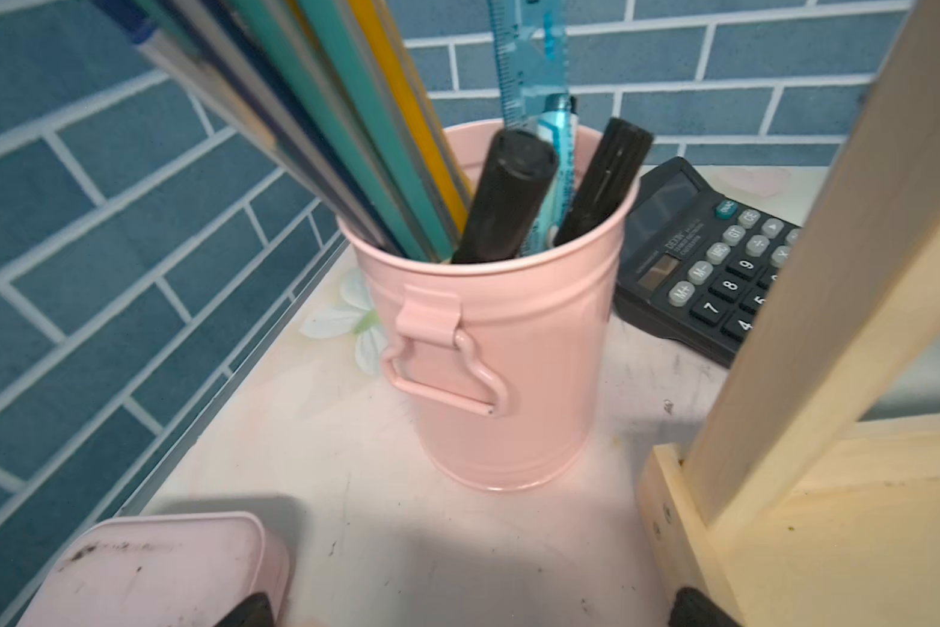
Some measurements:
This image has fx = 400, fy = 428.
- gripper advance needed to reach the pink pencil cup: 4.2 cm
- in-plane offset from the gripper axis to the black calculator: right by 13.9 cm and up by 3.8 cm
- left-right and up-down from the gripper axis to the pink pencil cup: right by 0.6 cm and up by 4.5 cm
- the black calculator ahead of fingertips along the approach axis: 17.9 cm
